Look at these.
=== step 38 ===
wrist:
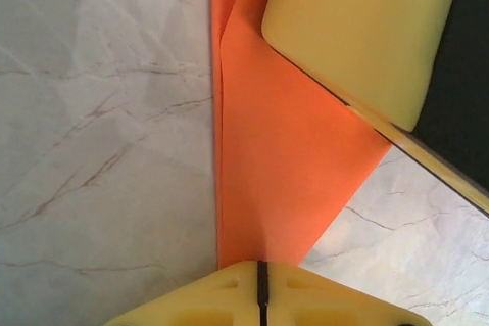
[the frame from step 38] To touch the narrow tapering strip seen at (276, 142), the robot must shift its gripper 0.003 m right, 0.031 m up and 0.011 m forward.
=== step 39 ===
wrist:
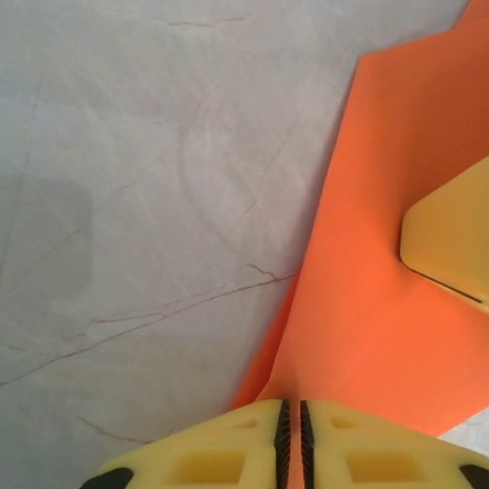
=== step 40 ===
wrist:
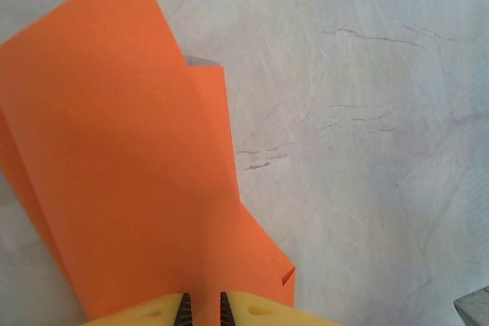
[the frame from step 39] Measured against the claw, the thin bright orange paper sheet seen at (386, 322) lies right.
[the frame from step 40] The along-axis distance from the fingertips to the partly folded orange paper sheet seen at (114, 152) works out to 0.007 m.
